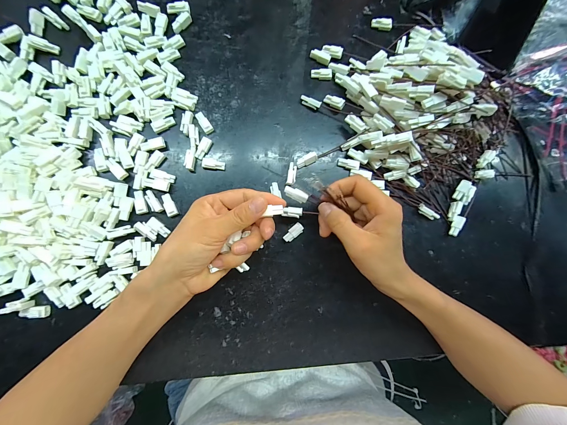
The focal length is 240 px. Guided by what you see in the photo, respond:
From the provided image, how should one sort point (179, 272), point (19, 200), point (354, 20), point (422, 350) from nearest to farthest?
point (179, 272) < point (19, 200) < point (422, 350) < point (354, 20)

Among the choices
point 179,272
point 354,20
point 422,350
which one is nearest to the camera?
point 179,272

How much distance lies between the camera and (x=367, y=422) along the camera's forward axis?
0.234 meters

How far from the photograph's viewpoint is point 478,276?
304 millimetres

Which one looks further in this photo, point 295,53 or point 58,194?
point 295,53

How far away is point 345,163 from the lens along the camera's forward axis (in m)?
0.290

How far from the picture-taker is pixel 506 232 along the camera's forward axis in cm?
31.3

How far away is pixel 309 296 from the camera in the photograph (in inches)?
10.99

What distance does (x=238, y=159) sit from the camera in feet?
0.929

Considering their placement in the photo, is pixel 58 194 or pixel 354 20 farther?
pixel 354 20

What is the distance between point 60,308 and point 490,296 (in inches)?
19.38

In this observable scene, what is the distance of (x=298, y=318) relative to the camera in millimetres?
275

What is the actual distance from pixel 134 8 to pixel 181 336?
0.376 metres

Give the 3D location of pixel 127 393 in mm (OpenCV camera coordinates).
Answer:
(-580, 675, 906)

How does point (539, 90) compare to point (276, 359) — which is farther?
point (539, 90)

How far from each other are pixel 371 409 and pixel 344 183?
0.244m

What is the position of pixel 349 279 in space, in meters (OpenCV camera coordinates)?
(0.077, 0.078, 0.282)

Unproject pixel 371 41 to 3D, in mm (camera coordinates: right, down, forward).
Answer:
(113, -219, 312)

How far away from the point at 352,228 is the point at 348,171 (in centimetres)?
10.0

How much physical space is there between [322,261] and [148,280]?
178mm

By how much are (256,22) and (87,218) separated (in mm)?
299

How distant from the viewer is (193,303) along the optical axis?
0.271 metres

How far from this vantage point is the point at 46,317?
0.248 metres
